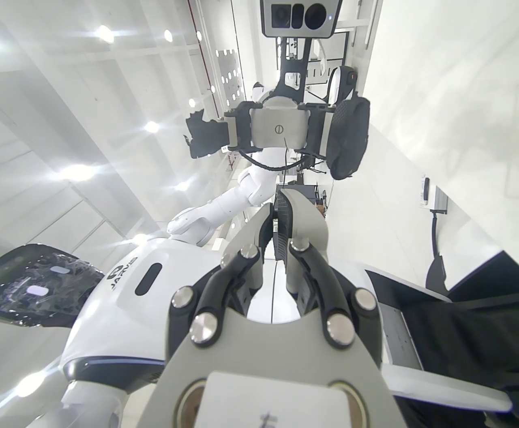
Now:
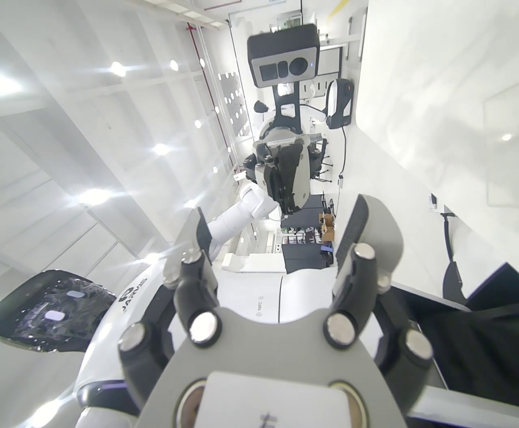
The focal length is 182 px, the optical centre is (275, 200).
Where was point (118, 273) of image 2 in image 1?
[104, 252]
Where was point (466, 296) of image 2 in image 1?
[448, 288]
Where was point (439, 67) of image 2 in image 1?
[461, 53]
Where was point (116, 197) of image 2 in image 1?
[103, 174]
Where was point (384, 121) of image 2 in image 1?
[392, 109]
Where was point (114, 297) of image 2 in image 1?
[102, 275]
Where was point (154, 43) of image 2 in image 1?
[147, 8]
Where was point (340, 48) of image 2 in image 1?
[347, 32]
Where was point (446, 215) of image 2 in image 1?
[435, 212]
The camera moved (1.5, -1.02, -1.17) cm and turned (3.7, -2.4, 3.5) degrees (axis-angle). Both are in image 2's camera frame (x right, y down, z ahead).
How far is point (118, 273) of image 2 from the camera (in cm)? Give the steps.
Same point in image 1: (104, 252)
Lens distortion: small
Without the rotation = (104, 252) rotated by (-3.7, 2.4, -3.5) degrees = (118, 273)
Shift in x = 118 - 118 = 0 px, too small to triangulate
Depth by eye ≈ 428.3 cm
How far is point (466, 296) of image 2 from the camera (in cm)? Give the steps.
Same point in image 1: (448, 288)
Lens distortion: small
Without the rotation = (448, 288) rotated by (-3.7, 2.4, -3.5) degrees = (475, 295)
Shift in x = 475 - 466 = 9 px, too small to triangulate
Depth by eye ≈ 56.9 cm
